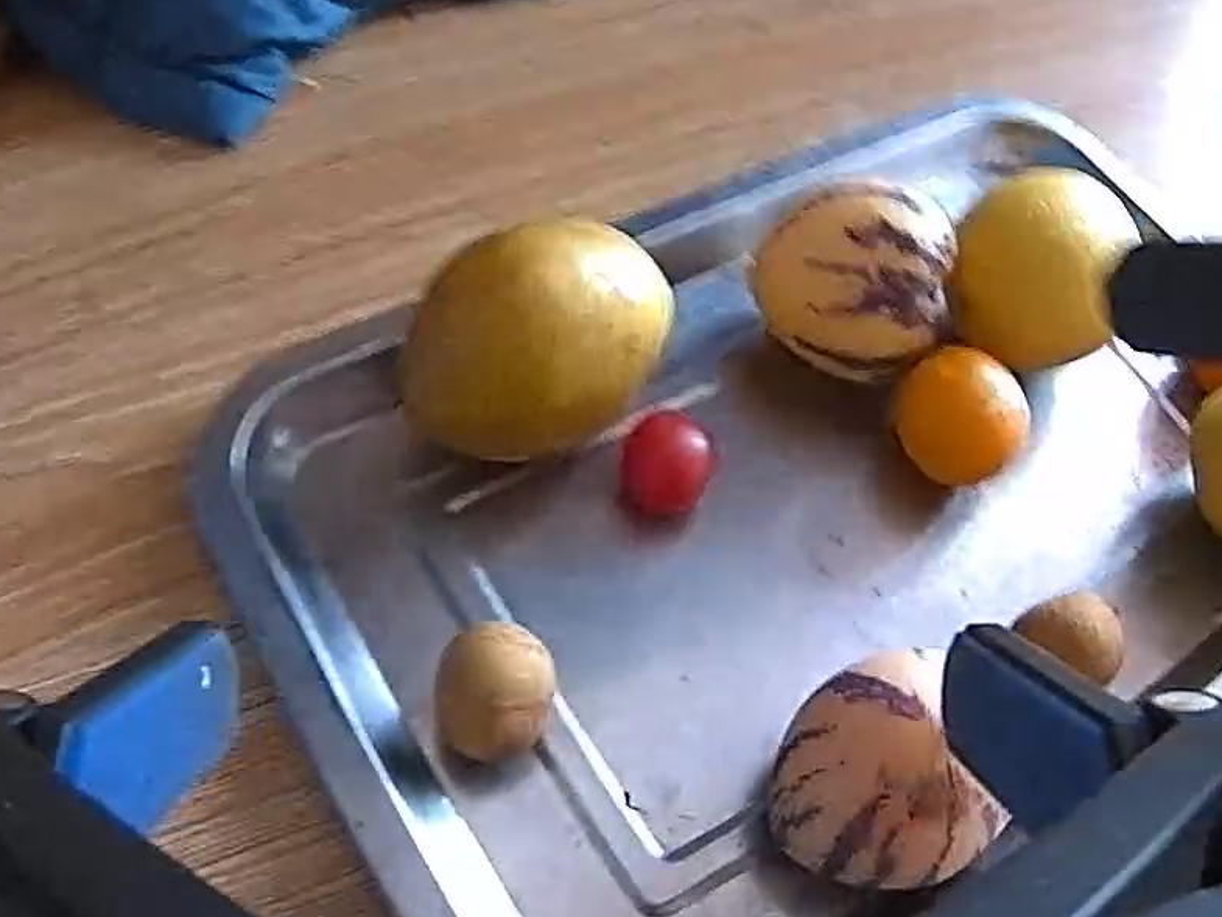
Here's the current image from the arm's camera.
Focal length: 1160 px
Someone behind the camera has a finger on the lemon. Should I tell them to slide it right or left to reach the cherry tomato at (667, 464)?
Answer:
Left.
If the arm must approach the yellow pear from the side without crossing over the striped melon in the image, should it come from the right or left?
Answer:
Left.
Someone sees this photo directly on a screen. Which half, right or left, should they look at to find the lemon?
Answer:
Right.
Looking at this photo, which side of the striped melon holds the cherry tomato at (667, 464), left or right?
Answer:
Left.
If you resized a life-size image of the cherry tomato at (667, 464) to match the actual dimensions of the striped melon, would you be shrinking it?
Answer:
No.
